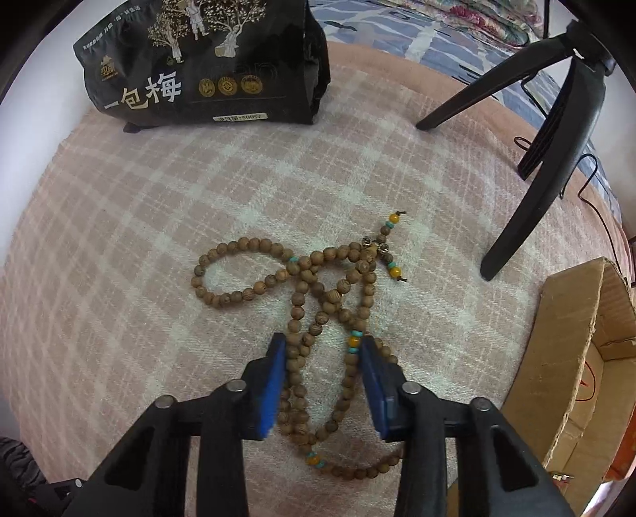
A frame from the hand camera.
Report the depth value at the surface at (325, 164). 6.0 inches
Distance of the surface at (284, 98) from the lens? 5.3 inches
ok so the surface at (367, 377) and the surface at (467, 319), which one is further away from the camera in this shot The surface at (467, 319)
